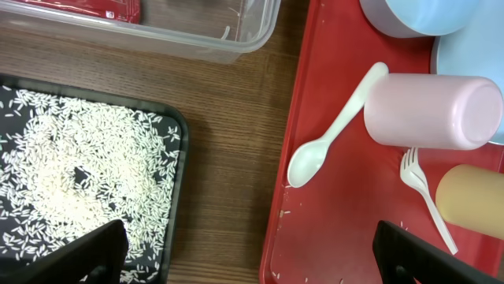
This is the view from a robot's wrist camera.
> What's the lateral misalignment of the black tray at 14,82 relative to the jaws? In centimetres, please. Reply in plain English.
Lining my fingers up with the black tray at 14,82 takes a sideways move of 20 cm left.
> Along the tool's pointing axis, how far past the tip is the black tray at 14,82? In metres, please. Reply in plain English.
For the fingertips to be even with the black tray at 14,82, the arm must advance 0.14 m.
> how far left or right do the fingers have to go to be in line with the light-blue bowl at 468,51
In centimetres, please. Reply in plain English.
I need to move sideways to line up with the light-blue bowl at 468,51, and the move is 24 cm right.
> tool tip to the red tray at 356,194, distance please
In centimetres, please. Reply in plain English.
Measured at the fingertips, my distance to the red tray at 356,194 is 22 cm.
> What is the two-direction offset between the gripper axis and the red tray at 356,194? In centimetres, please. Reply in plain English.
The alignment correction needed for the red tray at 356,194 in the gripper's own frame is 12 cm right and 10 cm down.
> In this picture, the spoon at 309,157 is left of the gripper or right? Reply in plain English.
In the photo, the spoon at 309,157 is found to the right of the gripper.
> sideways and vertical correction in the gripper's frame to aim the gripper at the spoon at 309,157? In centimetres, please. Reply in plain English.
To center the spoon at 309,157 on the tool axis, the gripper moves 6 cm right and 6 cm down.
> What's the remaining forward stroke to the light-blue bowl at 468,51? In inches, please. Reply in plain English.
For the fingertips to be even with the light-blue bowl at 468,51, the arm must advance 9 in.
